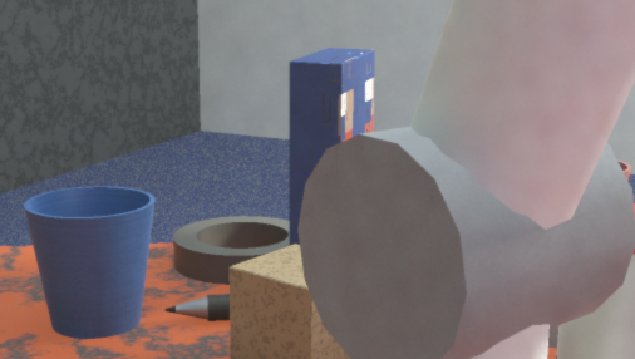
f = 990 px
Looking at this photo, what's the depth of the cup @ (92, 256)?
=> ~64.6 cm
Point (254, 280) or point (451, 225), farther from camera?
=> Point (254, 280)
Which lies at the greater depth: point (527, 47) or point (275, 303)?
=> Point (275, 303)
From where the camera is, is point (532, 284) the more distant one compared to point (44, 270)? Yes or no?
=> No
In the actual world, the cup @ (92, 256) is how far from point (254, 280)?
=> ~11.6 cm
